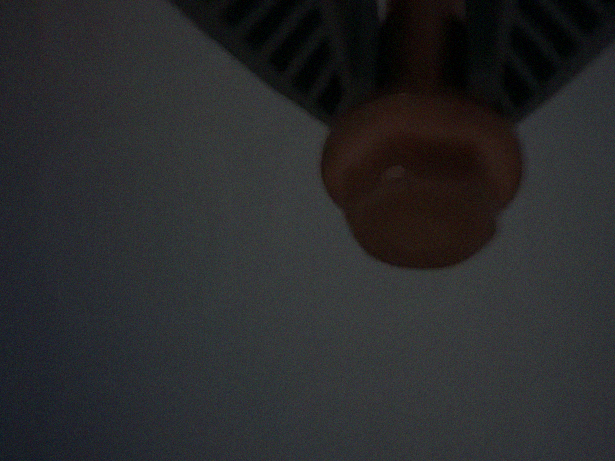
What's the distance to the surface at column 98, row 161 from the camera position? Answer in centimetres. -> The surface at column 98, row 161 sits about 25.9cm away.
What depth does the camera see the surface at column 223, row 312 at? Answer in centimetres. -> 26.7cm, roughly.
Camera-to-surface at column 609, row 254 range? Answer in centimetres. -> The camera is 26.3cm from the surface at column 609, row 254.
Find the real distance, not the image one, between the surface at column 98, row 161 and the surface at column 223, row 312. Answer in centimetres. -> Somewhere around 11.6cm.
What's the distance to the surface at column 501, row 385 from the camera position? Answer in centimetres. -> 27.1cm from the camera.
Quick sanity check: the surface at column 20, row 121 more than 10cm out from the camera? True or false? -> true
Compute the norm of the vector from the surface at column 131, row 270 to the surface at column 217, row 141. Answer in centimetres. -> Roughly 9.4cm in a straight line.
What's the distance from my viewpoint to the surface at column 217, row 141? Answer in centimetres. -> It's 25.8cm away.
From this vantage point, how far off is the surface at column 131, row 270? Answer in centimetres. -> 26.5cm or so.
